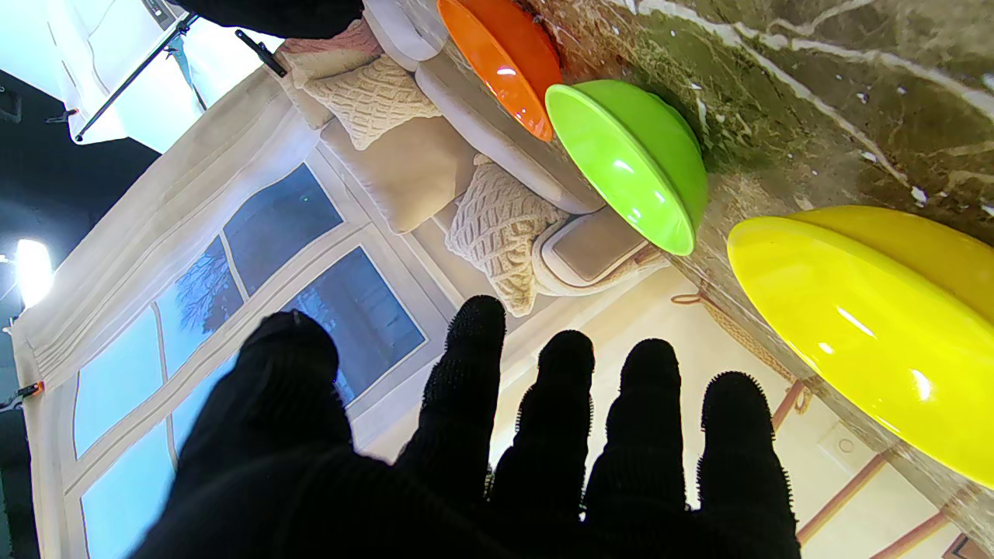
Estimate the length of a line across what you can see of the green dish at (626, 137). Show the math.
Real size ≈ 11.3 cm
Edges: (580, 83), (699, 225)
Size in the image = √((699 − 580)² + (225 − 83)²) = 185 px
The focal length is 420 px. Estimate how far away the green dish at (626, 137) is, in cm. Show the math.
Distance from the camera = focal length × real size / size in the image = 420 × 11.3 / 185 = 25.7 cm
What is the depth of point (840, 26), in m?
0.140
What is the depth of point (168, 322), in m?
0.785
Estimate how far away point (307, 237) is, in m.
0.740
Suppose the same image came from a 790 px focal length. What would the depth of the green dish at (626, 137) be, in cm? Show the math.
Distance from the camera = focal length × real size / size in the image = 790 × 11.3 / 185 = 48.3 cm
